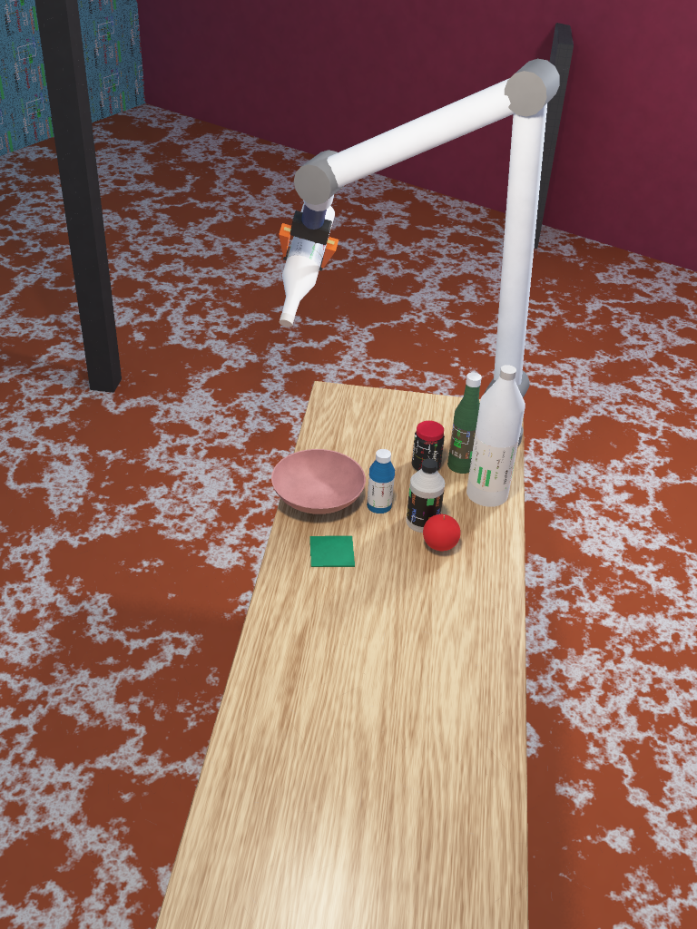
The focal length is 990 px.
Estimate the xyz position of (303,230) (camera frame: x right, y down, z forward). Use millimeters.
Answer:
(-93, -486, 2065)

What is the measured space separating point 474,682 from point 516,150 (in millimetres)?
967

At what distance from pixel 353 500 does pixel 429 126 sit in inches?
28.53

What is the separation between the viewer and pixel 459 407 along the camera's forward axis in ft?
6.772

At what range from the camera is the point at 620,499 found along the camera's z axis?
9.999ft

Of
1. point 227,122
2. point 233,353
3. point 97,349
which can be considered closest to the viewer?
point 97,349

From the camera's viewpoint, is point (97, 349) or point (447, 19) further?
point (447, 19)

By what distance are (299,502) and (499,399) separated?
0.460 m

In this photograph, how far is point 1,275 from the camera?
3.978m

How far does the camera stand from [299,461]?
6.899 ft

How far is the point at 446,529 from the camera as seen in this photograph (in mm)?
1909

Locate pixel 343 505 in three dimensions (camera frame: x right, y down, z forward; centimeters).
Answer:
(-1.0, 8.2, 197.5)

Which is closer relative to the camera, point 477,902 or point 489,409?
point 477,902

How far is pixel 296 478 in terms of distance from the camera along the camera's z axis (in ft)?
6.855

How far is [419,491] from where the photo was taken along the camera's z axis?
1929 millimetres

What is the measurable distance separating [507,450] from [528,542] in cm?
96.0

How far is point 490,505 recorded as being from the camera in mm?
2060

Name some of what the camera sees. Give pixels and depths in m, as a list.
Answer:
- tile (331, 552): 1.930 m
- bottle (465, 426): 2.068 m
